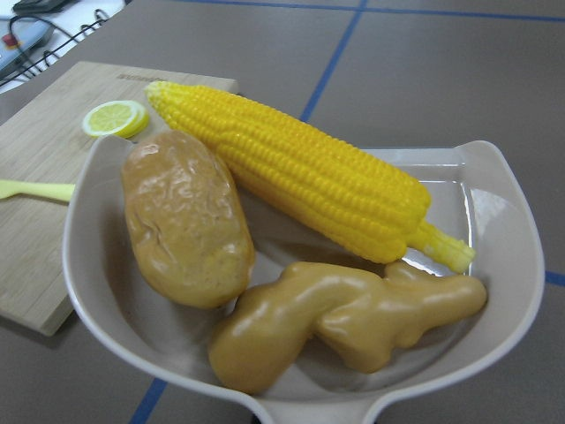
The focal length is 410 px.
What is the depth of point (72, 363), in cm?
28.9
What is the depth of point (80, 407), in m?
0.268
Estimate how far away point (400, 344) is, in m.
0.175
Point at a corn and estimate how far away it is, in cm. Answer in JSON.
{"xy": [340, 190], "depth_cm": 19.7}
